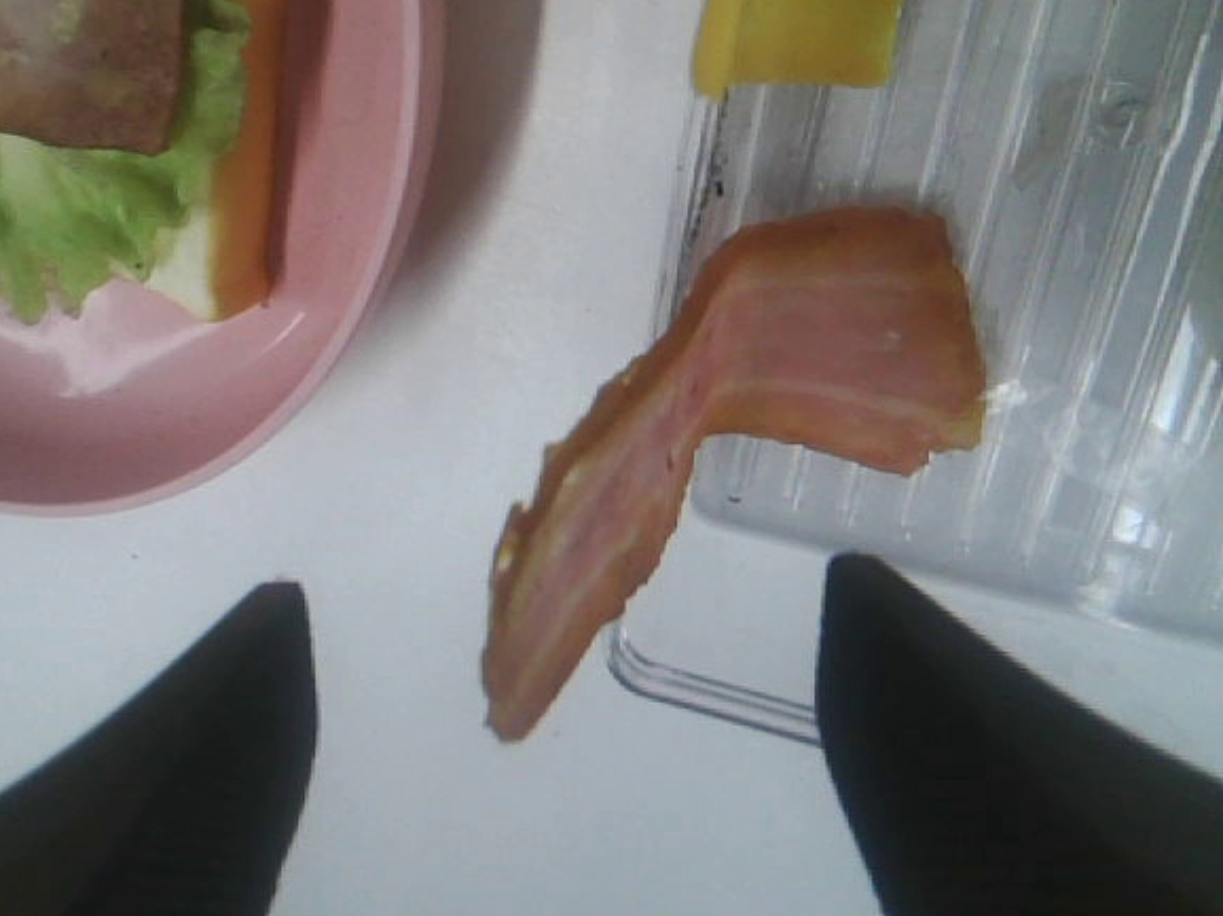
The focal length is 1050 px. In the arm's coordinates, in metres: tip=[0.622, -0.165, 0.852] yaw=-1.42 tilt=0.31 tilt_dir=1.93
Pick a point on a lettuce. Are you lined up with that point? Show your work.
Lettuce: pixel (17, 218)
Going straight down, the gripper lands at: (584, 564)
Offset right in the picture ≈ -0.133 m
Offset up in the picture ≈ 0.016 m
Picture right, in the arm's axes = (cos(yaw), sin(yaw)) = (cos(-1.42), sin(-1.42)) = (0.150, -0.989)
Picture up, in the arm's axes = (-sin(yaw), cos(yaw)) = (0.989, 0.150)
Move = offset right × picture right + offset up × picture up = -0.133 × (0.150, -0.989) + 0.016 × (0.989, 0.150) = (-0.004, 0.134) m
Goal = tip + move = (0.622, -0.165) + (-0.004, 0.134) = (0.618, -0.031) m
Distance to move = √((-0.004)² + 0.134²) = 0.134 m
Lined up (within 0.02 m)? 0.134 ≥ 0.02, so no
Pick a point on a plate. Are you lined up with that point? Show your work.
Plate: pixel (115, 407)
Going straight down, the gripper lands at: (584, 564)
Offset right in the picture ≈ -0.128 m
Offset up in the picture ≈ -0.030 m, after correcting for the viewing angle (in raw pixels, the point is above the landing spot)
Picture right, in the arm's axes = (cos(yaw), sin(yaw)) = (cos(-1.42), sin(-1.42)) = (0.150, -0.989)
Picture up, in the arm's axes = (-sin(yaw), cos(yaw)) = (0.989, 0.150)
Move = offset right × picture right + offset up × picture up = -0.128 × (0.150, -0.989) + (-0.030) × (0.989, 0.150) = (-0.049, 0.122) m
Goal = tip + move = (0.622, -0.165) + (-0.049, 0.122) = (0.573, -0.043) m
Distance to move = √((-0.049)² + 0.122²) = 0.131 m
Lined up (within 0.02 m)? 0.131 ≥ 0.02, so no
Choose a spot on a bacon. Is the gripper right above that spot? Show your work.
Bacon: pixel (822, 333)
Going straight down, the gripper lands at: (584, 564)
Offset right in the picture ≈ 0.025 m
Offset up in the picture ≈ 0.006 m
Picture right, in the arm's axes = (cos(yaw), sin(yaw)) = (cos(-1.42), sin(-1.42)) = (0.150, -0.989)
Picture up, in the arm's axes = (-sin(yaw), cos(yaw)) = (0.989, 0.150)
Move = offset right × picture right + offset up × picture up = 0.025 × (0.150, -0.989) + 0.006 × (0.989, 0.150) = (0.010, -0.024) m
Goal = tip + move = (0.622, -0.165) + (0.010, -0.024) = (0.632, -0.189) m
Distance to move = √(0.010² + (-0.024)²) = 0.026 m
Lined up (within 0.02 m)? 0.026 ≥ 0.02, so no
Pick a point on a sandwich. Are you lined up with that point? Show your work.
Sandwich: pixel (77, 53)
Going straight down, the gripper lands at: (584, 564)
Offset right in the picture ≈ -0.110 m
Offset up in the picture ≈ 0.050 m
Picture right, in the arm's axes = (cos(yaw), sin(yaw)) = (cos(-1.42), sin(-1.42)) = (0.150, -0.989)
Picture up, in the arm's axes = (-sin(yaw), cos(yaw)) = (0.989, 0.150)
Move = offset right × picture right + offset up × picture up = -0.110 × (0.150, -0.989) + 0.050 × (0.989, 0.150) = (0.033, 0.116) m
Goal = tip + move = (0.622, -0.165) + (0.033, 0.116) = (0.655, -0.049) m
Distance to move = √(0.033² + 0.116²) = 0.121 m
Lined up (within 0.02 m)? 0.121 ≥ 0.02, so no
